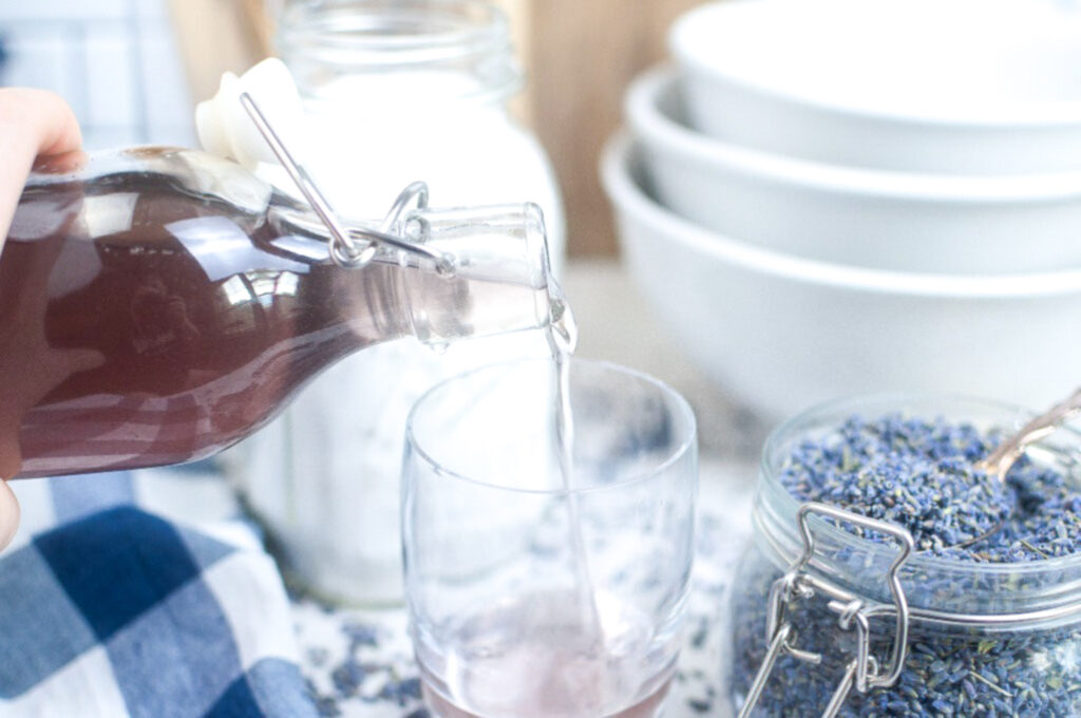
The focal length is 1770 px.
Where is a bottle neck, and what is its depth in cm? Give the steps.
Pixel: (449, 285)
Edges: (280, 240), (552, 281)
Span in the image = sqrt((552 - 280)**2 + (281 - 240)**2) = 275 px
Real span ~ 6.3 cm
Depth = focal length * real span / span in the image = 1770 * 6.3 / 275 = 40.5 cm
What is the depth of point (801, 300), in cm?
53.4
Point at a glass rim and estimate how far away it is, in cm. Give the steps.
Pixel: (576, 491)
Edges: (405, 431), (697, 427)
Span in the image = sqrt((697 - 405)**2 + (431 - 427)**2) = 292 px
Real span ~ 7.4 cm
Depth = focal length * real span / span in the image = 1770 * 7.4 / 292 = 44.9 cm
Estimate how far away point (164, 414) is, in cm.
39.4
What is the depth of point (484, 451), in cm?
50.9
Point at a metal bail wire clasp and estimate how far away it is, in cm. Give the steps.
Pixel: (335, 226)
Edges: (240, 102), (446, 274)
Span in the image = sqrt((446 - 240)**2 + (274 - 102)**2) = 268 px
Real span ~ 5.9 cm
Depth = focal length * real span / span in the image = 1770 * 5.9 / 268 = 39.0 cm
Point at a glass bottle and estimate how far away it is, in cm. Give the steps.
Pixel: (216, 304)
Edges: (0, 339), (545, 252)
Span in the image = sqrt((545 - 0)**2 + (339 - 252)**2) = 552 px
Real span ~ 12.2 cm
Depth = focal length * real span / span in the image = 1770 * 12.2 / 552 = 39.1 cm
